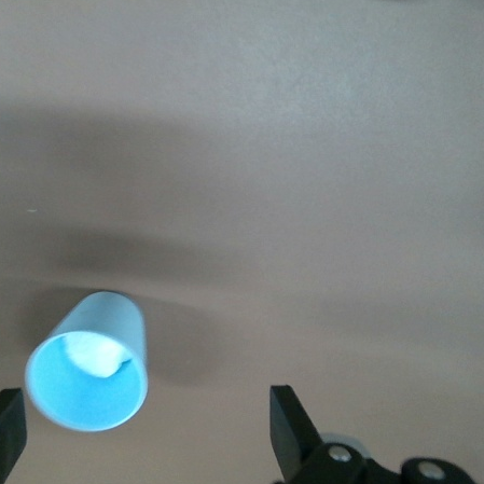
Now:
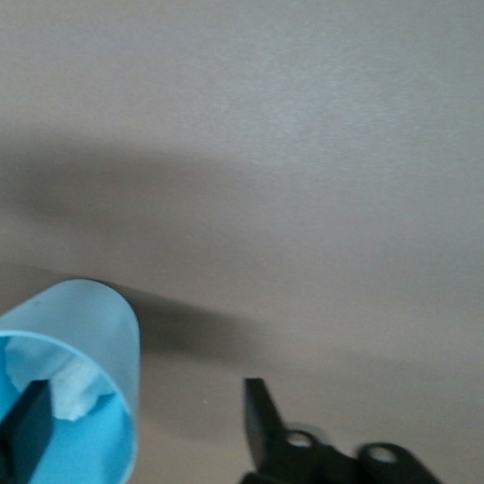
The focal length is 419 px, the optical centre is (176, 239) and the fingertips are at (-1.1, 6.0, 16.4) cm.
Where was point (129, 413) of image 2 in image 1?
[142, 369]
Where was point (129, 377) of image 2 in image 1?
[141, 350]
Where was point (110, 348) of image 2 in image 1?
[129, 336]
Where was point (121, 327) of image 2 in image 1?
[134, 322]
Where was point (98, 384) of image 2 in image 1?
[120, 355]
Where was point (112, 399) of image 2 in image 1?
[129, 363]
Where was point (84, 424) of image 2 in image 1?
[113, 379]
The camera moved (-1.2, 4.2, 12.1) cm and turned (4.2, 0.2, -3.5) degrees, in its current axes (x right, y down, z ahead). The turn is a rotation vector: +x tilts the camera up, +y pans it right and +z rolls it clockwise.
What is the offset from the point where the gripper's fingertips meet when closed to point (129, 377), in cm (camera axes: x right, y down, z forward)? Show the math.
Same point in image 1: (141, 350)
Lens distortion: small
With the camera's turn undone = (141, 350) rotated by (-4.2, -0.2, 3.5) degrees = (131, 381)
Shift in y = 381 − 377 = 4 px, too small to triangulate
Depth ≈ 15.9 cm
Right of the camera = (x − centre x) × depth / focal length = (129 − 176) × 15.9 / 419 = -1.8 cm
Down from the camera = (y − centre y) × depth / focal length = (377 − 239) × 15.9 / 419 = 5.2 cm
From the fingertips = (right, down, depth) − fingertips = (-1.8, 5.2, 15.9) − (-1.1, 6.0, 16.4) = (-0.7, -0.8, -0.5) cm
If I closed now, would that point be between the fingertips? yes
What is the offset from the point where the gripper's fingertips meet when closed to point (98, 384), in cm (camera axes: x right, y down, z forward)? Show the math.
Same point in image 1: (120, 355)
Lens distortion: small, but the shift is too small to rely on once the turn is undone
Depth ≈ 19.7 cm
Right of the camera = (x − centre x) × depth / focal length = (98 − 176) × 19.7 / 419 = -3.7 cm
Down from the camera = (y − centre y) × depth / focal length = (384 − 239) × 19.7 / 419 = 6.8 cm
From the fingertips = (right, down, depth) − fingertips = (-3.7, 6.8, 19.7) − (-1.1, 6.0, 16.4) = (-2.6, 0.8, 3.3) cm
If I closed now, would that point be between the fingertips? no
